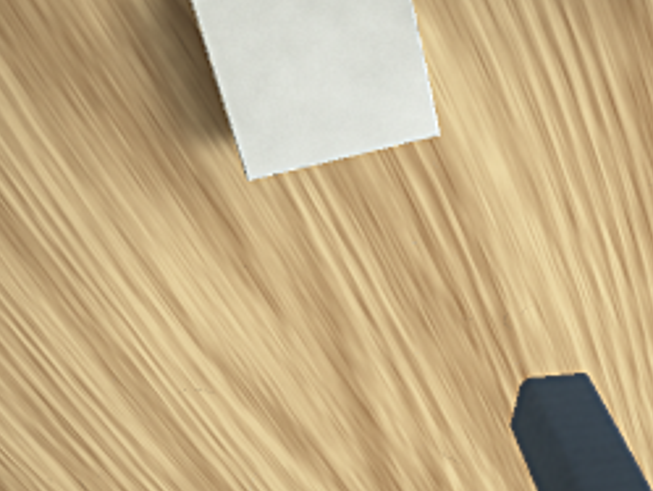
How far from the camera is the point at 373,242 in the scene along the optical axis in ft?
1.009

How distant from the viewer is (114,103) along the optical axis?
273 millimetres

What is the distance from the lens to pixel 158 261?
0.306m

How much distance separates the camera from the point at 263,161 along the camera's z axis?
0.832 ft

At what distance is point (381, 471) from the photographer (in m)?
0.371

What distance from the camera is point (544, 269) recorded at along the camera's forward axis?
0.319m

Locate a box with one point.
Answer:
(316,53)

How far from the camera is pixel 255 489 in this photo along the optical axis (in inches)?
14.72

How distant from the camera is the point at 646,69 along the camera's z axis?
0.912 feet
